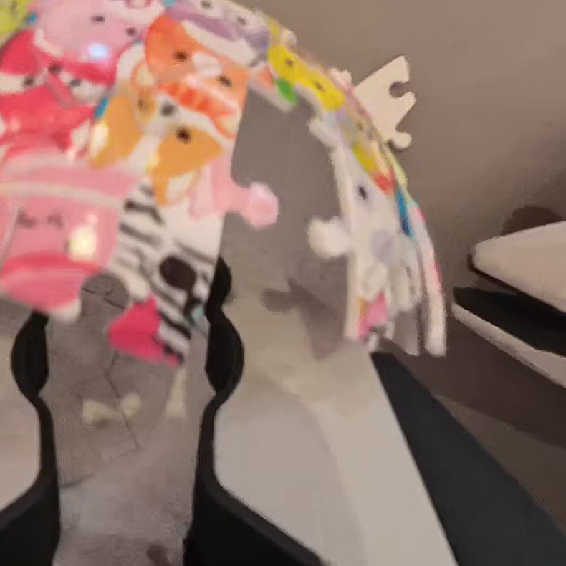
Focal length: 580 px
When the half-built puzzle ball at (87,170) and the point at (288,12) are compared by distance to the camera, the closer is the half-built puzzle ball at (87,170).
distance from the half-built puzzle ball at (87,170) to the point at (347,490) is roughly 2 inches
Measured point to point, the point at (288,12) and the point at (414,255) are 5 inches apart.
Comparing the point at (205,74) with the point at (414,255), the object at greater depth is the point at (414,255).
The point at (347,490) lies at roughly 3 inches from the camera.
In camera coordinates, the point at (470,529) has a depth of 3 inches.
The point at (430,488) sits 3 inches from the camera.
